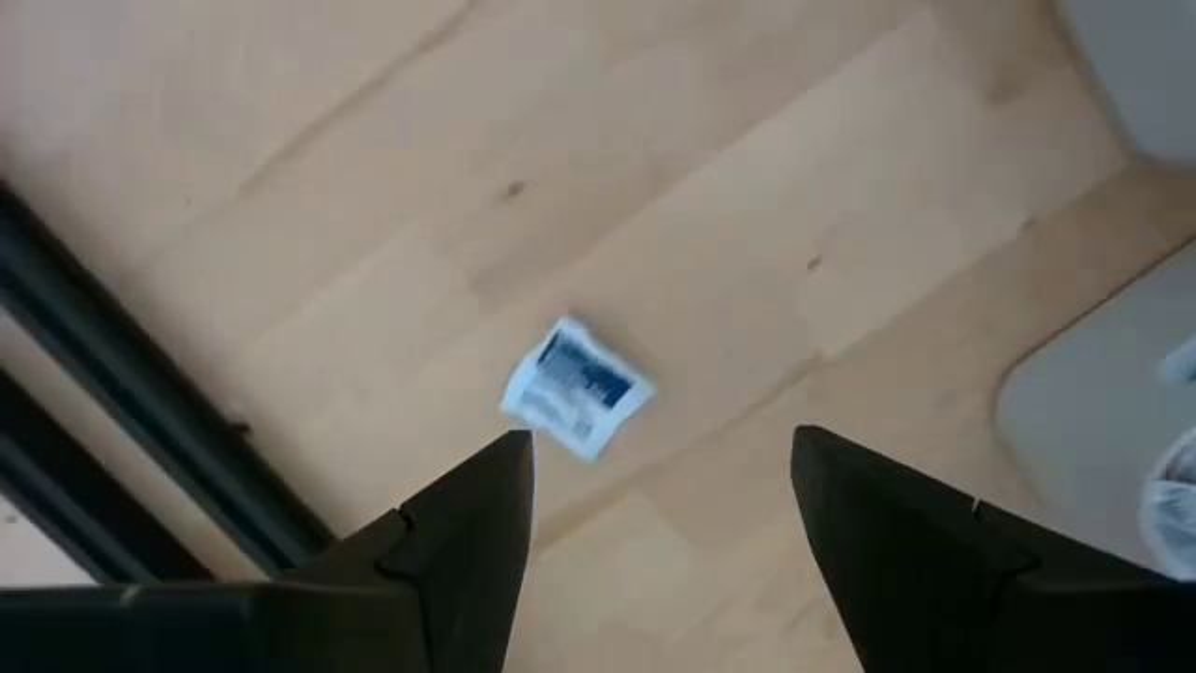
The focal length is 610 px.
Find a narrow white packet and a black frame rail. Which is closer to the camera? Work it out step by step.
Narrow white packet: at (580, 391), depth ≈ 24.1 cm
Black frame rail: at (56, 298), depth ≈ 21.4 cm
Compare the depths: 21.4 < 24.1
Closer to the camera: black frame rail
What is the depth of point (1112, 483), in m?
0.257
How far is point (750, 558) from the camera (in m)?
0.264
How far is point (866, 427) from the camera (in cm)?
25.0
